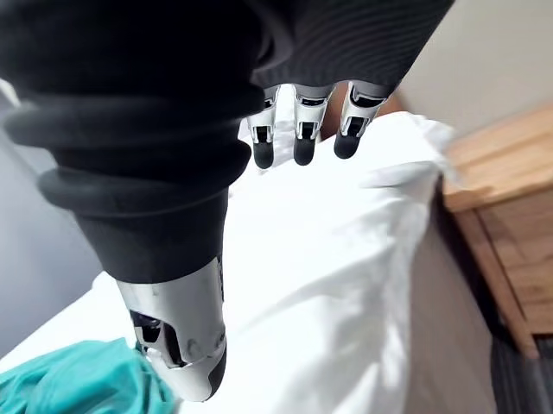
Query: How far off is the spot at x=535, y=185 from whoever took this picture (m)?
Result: Around 0.413 m.
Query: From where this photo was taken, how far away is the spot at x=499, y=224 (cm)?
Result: It's roughly 45.0 cm from the lens.
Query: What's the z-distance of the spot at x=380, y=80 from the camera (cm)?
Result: The camera is 9.4 cm from the spot at x=380, y=80.
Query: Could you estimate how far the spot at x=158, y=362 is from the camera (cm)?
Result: About 7.8 cm.
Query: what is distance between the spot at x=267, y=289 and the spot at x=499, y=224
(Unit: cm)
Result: ~45.8 cm
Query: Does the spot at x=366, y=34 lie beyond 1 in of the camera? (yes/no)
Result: Yes
